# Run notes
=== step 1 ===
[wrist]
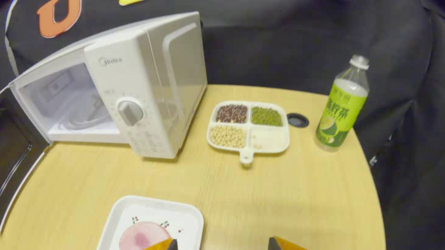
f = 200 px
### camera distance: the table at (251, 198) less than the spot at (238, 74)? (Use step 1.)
Yes.

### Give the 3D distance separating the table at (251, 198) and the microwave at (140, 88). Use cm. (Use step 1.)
24.9

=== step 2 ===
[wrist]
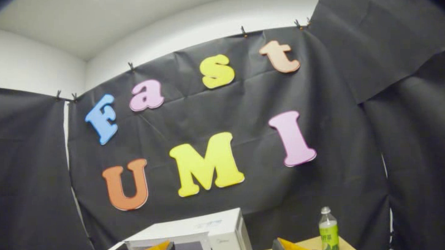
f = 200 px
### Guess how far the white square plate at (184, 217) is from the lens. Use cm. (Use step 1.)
26.5

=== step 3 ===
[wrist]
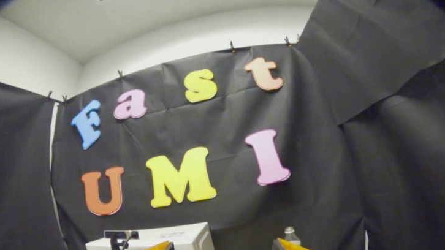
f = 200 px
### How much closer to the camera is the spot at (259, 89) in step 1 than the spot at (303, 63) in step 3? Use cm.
56.8

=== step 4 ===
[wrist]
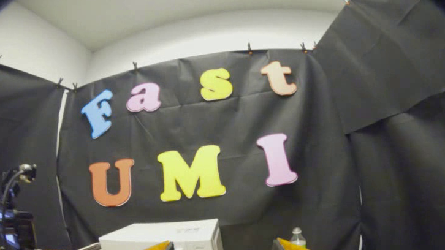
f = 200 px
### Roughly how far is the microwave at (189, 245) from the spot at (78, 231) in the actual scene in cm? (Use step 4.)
102.5

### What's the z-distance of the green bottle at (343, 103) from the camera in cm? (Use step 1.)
29.5

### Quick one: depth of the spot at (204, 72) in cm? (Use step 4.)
127.6

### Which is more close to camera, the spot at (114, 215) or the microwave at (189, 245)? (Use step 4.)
microwave at (189, 245)

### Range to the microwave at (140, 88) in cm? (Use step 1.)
24.4

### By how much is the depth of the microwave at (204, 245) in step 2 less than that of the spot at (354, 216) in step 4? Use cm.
30.4

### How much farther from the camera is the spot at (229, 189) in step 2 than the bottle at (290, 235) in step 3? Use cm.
43.8

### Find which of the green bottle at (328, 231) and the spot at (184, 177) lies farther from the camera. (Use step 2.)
spot at (184, 177)

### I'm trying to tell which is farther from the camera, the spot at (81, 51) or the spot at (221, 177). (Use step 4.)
spot at (81, 51)

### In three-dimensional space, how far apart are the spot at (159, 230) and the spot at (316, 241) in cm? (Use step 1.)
24.0

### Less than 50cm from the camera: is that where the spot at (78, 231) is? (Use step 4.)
No.

